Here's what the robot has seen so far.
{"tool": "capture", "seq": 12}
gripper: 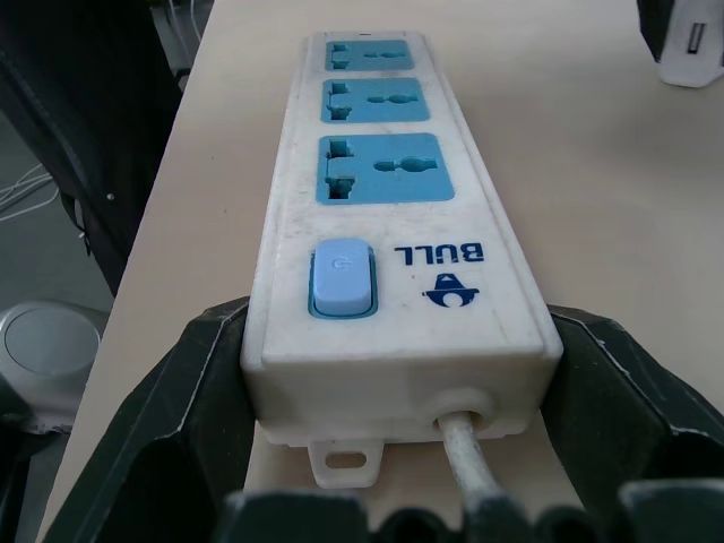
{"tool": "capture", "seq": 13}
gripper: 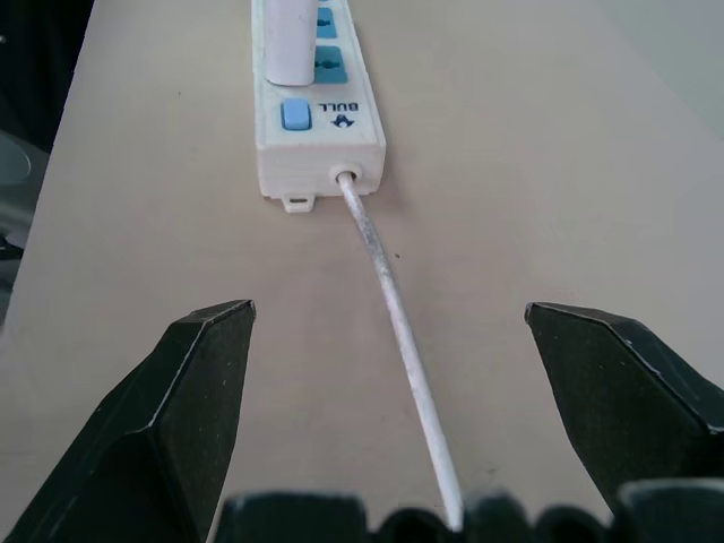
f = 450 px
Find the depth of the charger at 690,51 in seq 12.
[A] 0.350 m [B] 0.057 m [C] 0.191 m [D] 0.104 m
C
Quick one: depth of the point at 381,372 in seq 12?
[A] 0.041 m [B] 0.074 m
B
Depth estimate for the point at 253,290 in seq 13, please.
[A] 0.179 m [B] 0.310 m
A
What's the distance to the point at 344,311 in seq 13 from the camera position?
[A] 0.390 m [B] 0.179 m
B
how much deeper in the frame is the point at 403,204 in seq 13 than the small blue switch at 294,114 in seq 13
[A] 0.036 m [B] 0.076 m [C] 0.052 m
A
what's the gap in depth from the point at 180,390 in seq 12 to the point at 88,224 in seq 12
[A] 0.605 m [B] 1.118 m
A
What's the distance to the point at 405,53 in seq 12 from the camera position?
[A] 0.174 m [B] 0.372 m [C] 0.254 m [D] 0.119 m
A
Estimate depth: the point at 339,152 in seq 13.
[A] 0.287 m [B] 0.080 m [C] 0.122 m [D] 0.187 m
D
